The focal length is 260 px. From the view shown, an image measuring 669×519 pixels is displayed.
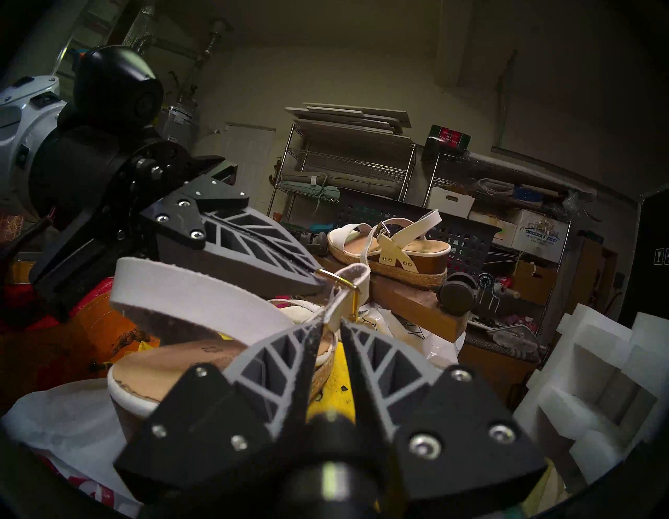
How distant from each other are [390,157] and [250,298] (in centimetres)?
256.0

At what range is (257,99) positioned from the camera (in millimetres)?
3016

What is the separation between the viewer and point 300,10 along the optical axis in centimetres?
237.1

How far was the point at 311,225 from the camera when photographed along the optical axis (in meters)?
2.677

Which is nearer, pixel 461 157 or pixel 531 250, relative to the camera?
pixel 531 250

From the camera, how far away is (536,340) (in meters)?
1.460

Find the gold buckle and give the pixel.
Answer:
(346, 284)

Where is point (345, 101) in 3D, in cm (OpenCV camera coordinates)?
(15.2, -165.8, 266.2)

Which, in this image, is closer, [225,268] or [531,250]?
[225,268]

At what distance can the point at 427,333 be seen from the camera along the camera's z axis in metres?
0.404

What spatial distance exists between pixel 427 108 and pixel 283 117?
163.0cm

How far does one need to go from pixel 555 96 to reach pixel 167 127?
4.346m

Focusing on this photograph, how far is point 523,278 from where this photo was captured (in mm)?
1788

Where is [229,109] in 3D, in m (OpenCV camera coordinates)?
(-1.343, -1.886, 3.146)

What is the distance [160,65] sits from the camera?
104.37 inches

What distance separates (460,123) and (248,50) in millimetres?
2904

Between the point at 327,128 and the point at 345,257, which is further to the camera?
the point at 327,128

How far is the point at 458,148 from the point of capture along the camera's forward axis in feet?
6.153
